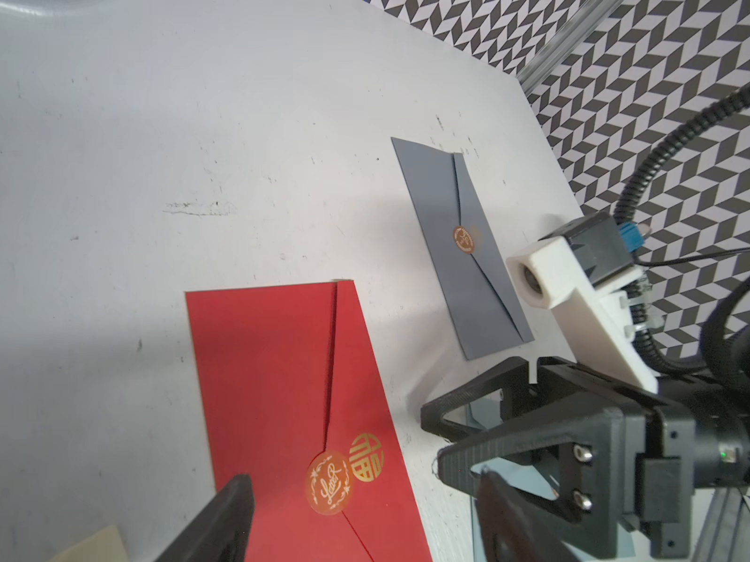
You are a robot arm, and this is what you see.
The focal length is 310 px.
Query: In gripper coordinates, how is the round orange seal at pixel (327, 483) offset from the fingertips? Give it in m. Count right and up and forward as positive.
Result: [-0.013, -0.083, 0.056]
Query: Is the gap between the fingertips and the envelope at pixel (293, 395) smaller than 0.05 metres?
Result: Nope.
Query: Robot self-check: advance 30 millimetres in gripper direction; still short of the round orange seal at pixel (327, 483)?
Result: Yep.
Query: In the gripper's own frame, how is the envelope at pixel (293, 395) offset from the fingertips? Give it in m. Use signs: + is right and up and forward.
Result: [-0.034, -0.046, 0.084]
